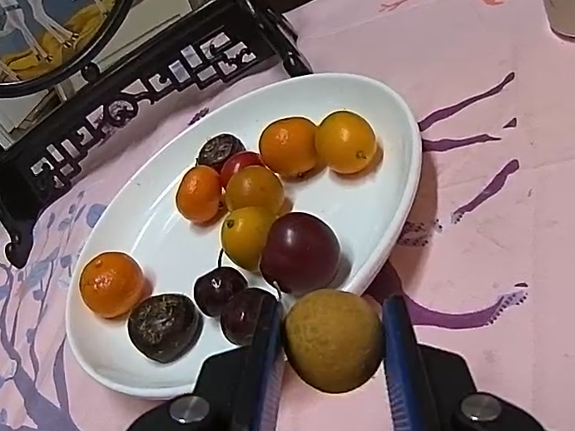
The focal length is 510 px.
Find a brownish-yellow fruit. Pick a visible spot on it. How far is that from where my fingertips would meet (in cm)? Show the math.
Where the fingertips would meet: pixel (341, 323), depth ≈ 12.9 cm
Brownish-yellow fruit: pixel (332, 331), depth ≈ 11.0 cm
Ahead = object depth - fingertip depth = 11.0 - 12.9 = -1.9 cm
Right of the fingertips ≈ -0.2 cm
Down from the fingertips ≈ -0.4 cm
Total distance = √(ahead² + right² + down²) = √((-1.9)² + (-0.2)² + (-0.4)²) = 2.0 cm
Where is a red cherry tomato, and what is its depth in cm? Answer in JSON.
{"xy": [244, 159], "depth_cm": 33.8}
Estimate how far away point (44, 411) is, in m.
0.290
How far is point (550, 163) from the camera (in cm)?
25.1
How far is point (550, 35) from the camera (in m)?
0.332
